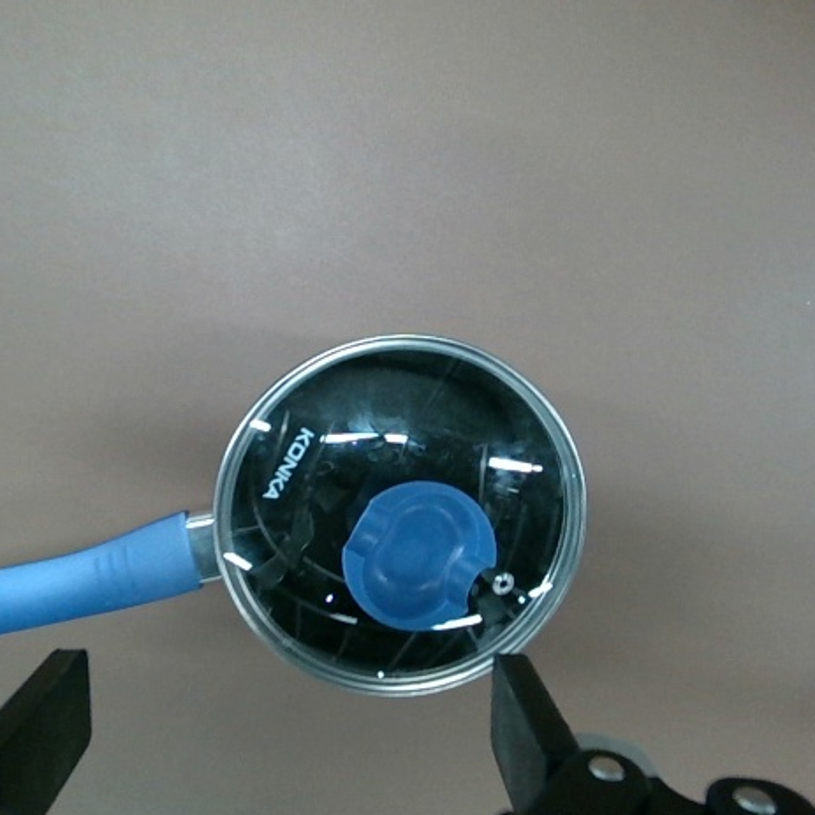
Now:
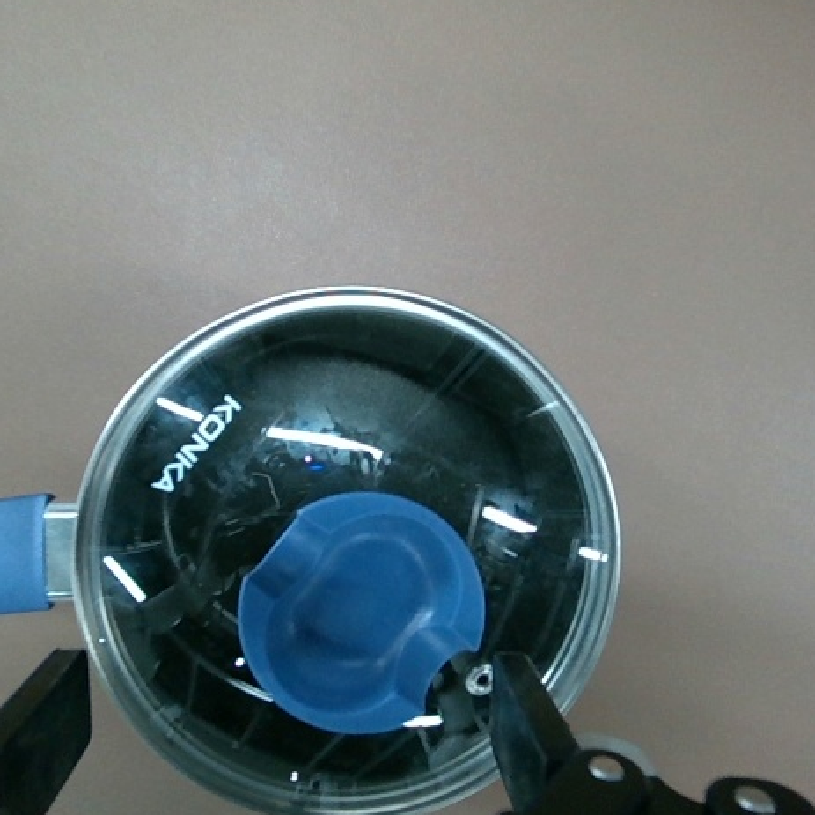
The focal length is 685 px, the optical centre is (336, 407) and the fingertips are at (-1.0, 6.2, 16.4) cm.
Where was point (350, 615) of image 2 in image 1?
[412, 559]
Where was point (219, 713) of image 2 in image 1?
[319, 638]
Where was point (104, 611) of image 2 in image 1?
[242, 581]
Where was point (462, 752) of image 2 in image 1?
[499, 636]
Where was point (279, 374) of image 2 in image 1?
[331, 400]
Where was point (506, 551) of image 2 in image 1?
[510, 490]
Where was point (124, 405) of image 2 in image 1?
[231, 446]
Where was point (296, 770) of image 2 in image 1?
[382, 669]
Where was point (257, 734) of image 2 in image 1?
[348, 650]
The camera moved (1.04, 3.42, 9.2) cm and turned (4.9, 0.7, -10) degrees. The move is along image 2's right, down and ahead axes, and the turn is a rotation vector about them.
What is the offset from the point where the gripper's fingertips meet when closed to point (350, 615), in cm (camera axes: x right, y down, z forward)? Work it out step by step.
In image 1: (412, 559)
Lens distortion: small
Without the rotation = (412, 559) rotated by (-4.9, -0.7, 10) degrees = (372, 632)
Parallax in x = 372 - 350 = 22 px
Pixels from centre = 372 - 336 = 36 px
Depth = (focal length × move right - pixels from centre × move ahead) / parallax = (685 × 1.04 - 36 × 9.2) / 22 = (712.4 - 331.2) / 22 = 381.2 / 22 = 17.3 cm
Right of the camera = (x - centre x) × depth / focal length = (350 - 336) × 17.3 / 685 = 0.4 cm
Down from the camera = (y - centre y) × depth / focal length = (615 - 407) × 17.3 / 685 = 5.3 cm
From the fingertips = (right, down, depth) - fingertips = (0.4, 5.3, 17.3) - (-1.0, 6.2, 16.4) = (1.4, -0.9, 0.9) cm
Between the fingers? maybe
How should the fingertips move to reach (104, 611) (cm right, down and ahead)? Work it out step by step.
In image 1: (242, 581)
Lens distortion: small
Without the rotation = (242, 581) rotated by (-4.9, -0.7, 10) degrees = (196, 625)
Parallax in x = 196 - 104 = 92 px
Pixels from centre = 196 - 336 = -140 px
Depth = (focal length × move right - pixels from centre × move ahead) / parallax = (685 × 1.04 - (-140) × 9.2) / 92 = (712.4 - (-1288)) / 92 = 2000.4 / 92 = 21.7 cm
Right of the camera = (x - centre x) × depth / focal length = (104 - 336) × 21.7 / 685 = -7.3 cm
Down from the camera = (y - centre y) × depth / focal length = (611 - 407) × 21.7 / 685 = 6.5 cm
From the fingertips = (right, down, depth) - fingertips = (-7.3, 6.5, 21.7) - (-1.0, 6.2, 16.4) = (-6.3, 0.3, 5.3) cm
Between the fingers? no
